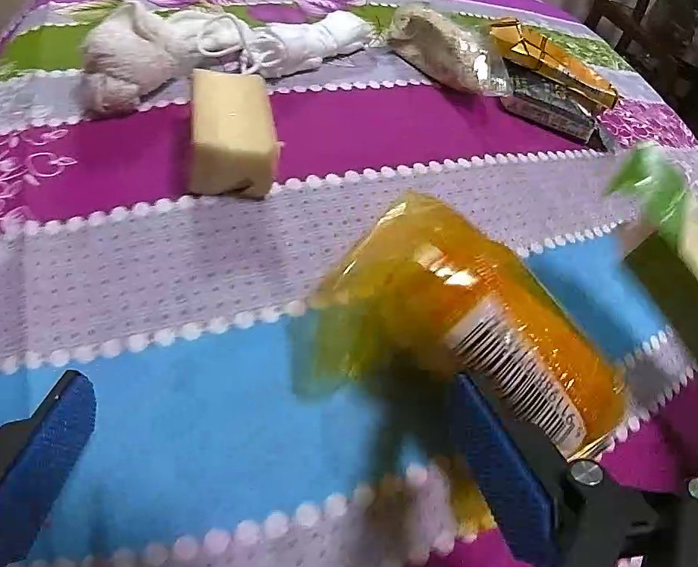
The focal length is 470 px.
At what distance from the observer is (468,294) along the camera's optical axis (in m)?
0.119

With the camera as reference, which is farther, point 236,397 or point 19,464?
point 236,397

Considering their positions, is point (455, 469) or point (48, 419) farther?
point (455, 469)

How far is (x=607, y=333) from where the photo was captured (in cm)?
18.1

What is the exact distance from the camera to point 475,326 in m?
0.117

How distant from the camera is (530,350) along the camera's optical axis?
11.4cm

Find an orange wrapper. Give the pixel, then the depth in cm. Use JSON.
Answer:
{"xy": [470, 319], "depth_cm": 11.8}

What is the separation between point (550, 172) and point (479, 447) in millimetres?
183

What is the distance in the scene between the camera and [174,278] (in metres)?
0.147

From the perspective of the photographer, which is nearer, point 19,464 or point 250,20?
point 19,464

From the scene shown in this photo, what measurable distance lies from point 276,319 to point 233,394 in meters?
0.029

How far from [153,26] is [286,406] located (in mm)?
172

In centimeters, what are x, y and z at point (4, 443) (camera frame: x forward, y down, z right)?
(6.9, 3.4, -6.5)

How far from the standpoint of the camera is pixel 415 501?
0.127 metres

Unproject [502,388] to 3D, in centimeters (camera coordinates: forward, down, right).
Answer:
(11.4, 2.7, 4.0)

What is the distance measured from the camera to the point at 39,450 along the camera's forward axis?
74 millimetres

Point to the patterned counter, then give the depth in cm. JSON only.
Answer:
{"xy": [197, 334], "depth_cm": 13.9}

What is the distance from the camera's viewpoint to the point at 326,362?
145mm

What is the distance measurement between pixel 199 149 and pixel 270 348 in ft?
0.235
